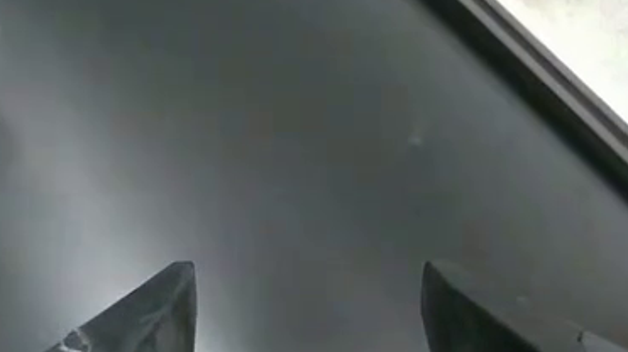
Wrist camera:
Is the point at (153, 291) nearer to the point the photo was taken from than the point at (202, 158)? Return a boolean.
True
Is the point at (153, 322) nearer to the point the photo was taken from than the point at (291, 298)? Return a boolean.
True
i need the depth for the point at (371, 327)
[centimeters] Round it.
34 cm
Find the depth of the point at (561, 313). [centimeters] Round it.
35 cm
